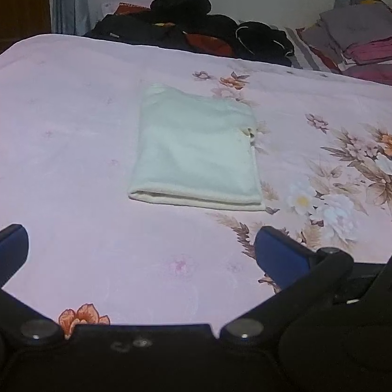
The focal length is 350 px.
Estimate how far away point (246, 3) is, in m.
2.054
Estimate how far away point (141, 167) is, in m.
0.461
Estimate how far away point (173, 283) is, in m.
0.354
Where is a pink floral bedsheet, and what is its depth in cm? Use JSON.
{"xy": [11, 132], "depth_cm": 54.7}
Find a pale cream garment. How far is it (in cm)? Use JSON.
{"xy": [196, 151], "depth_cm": 49.3}
